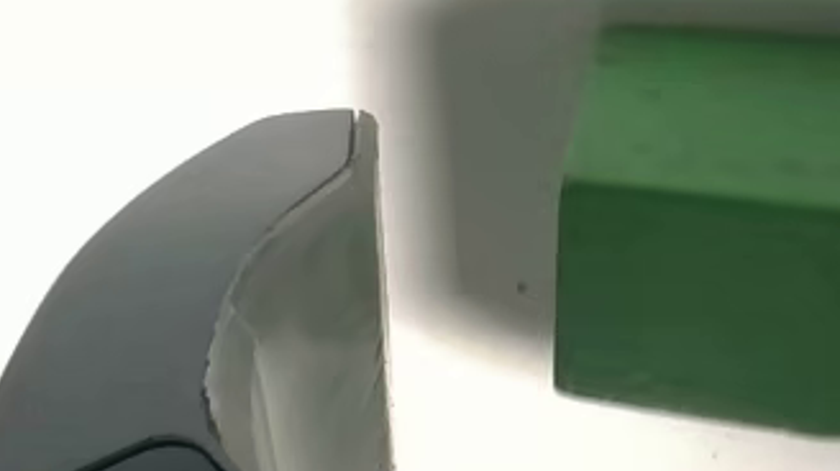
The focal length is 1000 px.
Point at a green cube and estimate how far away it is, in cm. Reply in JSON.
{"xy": [736, 239], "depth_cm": 11.9}
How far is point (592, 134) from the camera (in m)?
0.13
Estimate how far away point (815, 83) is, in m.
0.13
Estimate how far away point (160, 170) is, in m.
0.20
